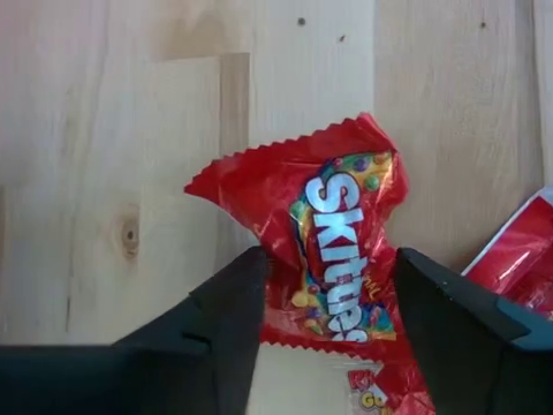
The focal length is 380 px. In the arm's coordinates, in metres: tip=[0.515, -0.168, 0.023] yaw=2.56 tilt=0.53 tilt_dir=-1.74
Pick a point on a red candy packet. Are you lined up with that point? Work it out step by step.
Red candy packet: pixel (312, 189)
Where the gripper would land: (340, 268)
Gap right in the image ≈ -0.005 m
Gap up in the image ≈ 0.022 m
Image right, in the arm's axes = (cos(yaw), sin(yaw)) = (cos(2.56), sin(2.56)) = (-0.836, 0.549)
Image up, in the arm's axes = (-sin(yaw), cos(yaw)) = (-0.549, -0.836)
Move = gap right × image right + gap up × image up = -0.005 × (-0.836, 0.549) + 0.022 × (-0.549, -0.836) = (-0.008, -0.021) m
Goal = tip + move = (0.515, -0.168) + (-0.008, -0.021) = (0.507, -0.189) m
Length of the move = √((-0.008)² + (-0.021)²) = 0.022 m
Lined up (within 0.02 m)? 0.022 ≥ 0.02, so no
